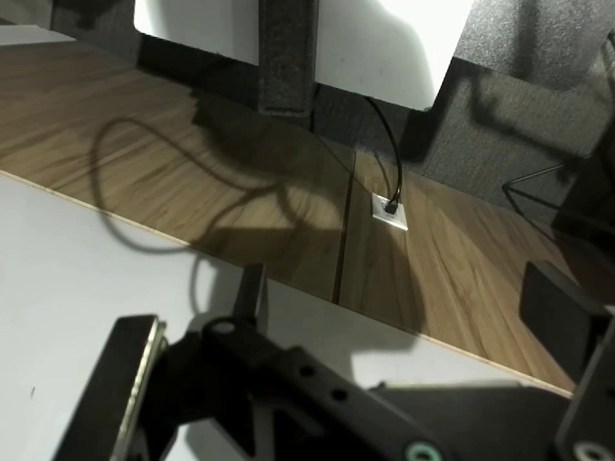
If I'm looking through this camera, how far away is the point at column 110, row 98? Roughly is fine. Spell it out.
One hundred seven centimetres

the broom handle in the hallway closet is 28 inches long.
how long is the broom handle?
it's 28 inches long.

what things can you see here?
a black gripper, a white surface, wood-look panels, a small white plate with a black cable plugged in, a white panel and a grey floor.

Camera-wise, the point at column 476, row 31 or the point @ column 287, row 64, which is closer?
The point @ column 287, row 64

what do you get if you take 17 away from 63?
you get 46.

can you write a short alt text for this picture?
a robot gripper's view of wood-look panels with a black cable plugged into a small white plate, and shadows falling across them.

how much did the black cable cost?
there's no way to tell its price from the photo.

